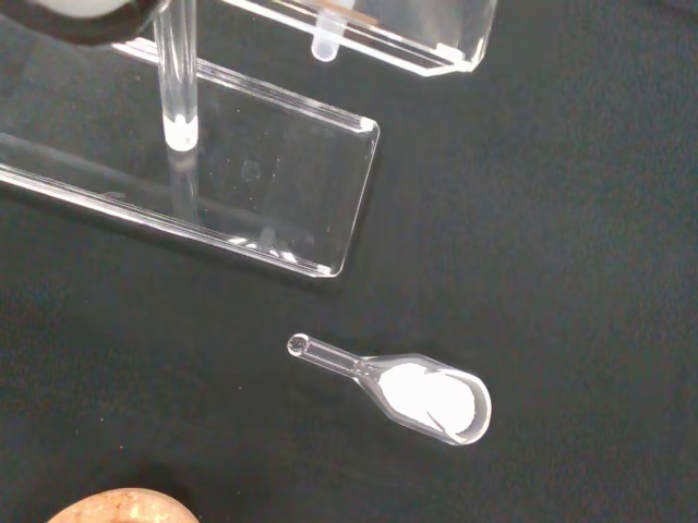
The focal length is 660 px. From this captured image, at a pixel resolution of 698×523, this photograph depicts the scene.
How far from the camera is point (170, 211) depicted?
1.118ft

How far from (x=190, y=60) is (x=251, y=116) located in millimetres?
88

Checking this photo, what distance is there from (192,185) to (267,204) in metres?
0.040

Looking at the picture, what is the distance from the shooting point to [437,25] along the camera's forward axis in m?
0.183

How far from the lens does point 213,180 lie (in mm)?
351

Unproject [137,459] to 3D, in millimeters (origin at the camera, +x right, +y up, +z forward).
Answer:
(-98, -90, 306)

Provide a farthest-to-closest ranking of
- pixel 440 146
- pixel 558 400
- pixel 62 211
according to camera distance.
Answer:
pixel 440 146, pixel 558 400, pixel 62 211

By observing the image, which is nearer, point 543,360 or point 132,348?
point 132,348

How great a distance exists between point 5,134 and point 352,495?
0.246 metres

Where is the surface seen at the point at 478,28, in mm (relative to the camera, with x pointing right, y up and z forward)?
(35, 65, 185)

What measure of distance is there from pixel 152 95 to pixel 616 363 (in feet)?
0.961

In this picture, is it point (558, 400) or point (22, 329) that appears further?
point (558, 400)

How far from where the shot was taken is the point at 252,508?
0.311 metres

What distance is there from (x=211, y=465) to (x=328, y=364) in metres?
0.073

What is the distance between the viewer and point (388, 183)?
37.4 cm

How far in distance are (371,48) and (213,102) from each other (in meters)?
0.198

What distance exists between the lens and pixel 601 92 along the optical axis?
1.396 ft

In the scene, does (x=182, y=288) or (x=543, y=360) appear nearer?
(x=182, y=288)

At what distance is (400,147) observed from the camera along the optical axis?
38.2 centimetres

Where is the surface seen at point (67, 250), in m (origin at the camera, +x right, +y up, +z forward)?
(-0.138, 0.006, 0.325)

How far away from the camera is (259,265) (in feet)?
1.128

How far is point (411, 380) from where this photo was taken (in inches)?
13.22

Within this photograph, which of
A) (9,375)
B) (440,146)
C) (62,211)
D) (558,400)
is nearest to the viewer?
(9,375)
